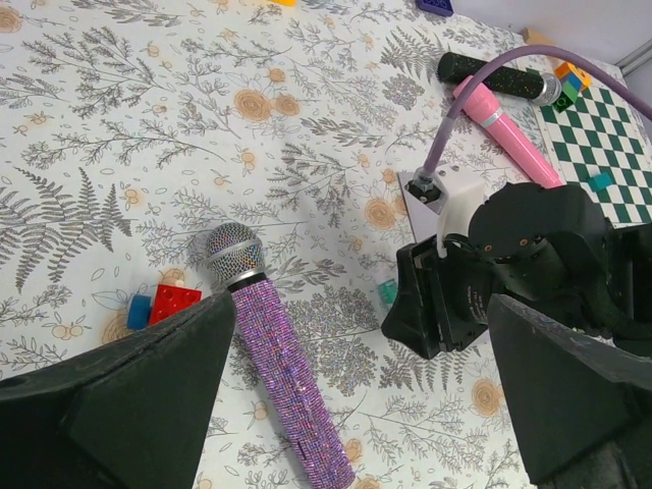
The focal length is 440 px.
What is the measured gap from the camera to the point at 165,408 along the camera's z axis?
103mm

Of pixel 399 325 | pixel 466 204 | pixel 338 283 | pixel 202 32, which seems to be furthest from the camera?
pixel 202 32

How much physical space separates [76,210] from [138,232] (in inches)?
1.91

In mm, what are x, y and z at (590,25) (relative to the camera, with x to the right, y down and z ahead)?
(508, -420, 797)

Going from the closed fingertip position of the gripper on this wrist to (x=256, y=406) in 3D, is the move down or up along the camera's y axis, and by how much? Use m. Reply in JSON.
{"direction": "down", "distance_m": 0.118}

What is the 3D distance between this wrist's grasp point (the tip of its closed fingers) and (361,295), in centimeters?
30.8

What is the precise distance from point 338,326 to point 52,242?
251 millimetres

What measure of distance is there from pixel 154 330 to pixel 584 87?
0.884m

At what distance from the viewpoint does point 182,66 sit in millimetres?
462

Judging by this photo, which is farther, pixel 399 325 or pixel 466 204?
pixel 399 325

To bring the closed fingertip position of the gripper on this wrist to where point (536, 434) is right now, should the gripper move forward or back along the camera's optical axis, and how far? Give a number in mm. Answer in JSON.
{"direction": "back", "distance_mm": 46}

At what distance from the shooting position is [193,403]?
0.389 feet

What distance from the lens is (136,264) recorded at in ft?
1.238

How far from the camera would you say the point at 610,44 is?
857mm

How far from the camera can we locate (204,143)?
1.449ft

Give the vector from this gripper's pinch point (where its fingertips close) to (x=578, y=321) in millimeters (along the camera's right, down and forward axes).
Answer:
(149, 29, 115)

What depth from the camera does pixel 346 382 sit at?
41.5 centimetres

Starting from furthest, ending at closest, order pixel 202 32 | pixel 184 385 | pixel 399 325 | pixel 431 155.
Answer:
1. pixel 202 32
2. pixel 399 325
3. pixel 431 155
4. pixel 184 385

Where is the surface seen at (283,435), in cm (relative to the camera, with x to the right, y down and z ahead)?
(-3.5, 16.3, 37.6)

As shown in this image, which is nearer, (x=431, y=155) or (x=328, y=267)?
(x=431, y=155)

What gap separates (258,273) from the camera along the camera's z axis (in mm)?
374

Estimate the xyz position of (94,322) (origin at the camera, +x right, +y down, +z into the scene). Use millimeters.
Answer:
(-177, 60, 351)

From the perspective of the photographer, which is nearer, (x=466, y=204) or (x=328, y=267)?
(x=466, y=204)

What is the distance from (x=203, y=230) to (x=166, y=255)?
3.9 centimetres

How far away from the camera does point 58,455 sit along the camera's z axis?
0.226 ft

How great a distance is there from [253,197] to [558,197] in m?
0.291
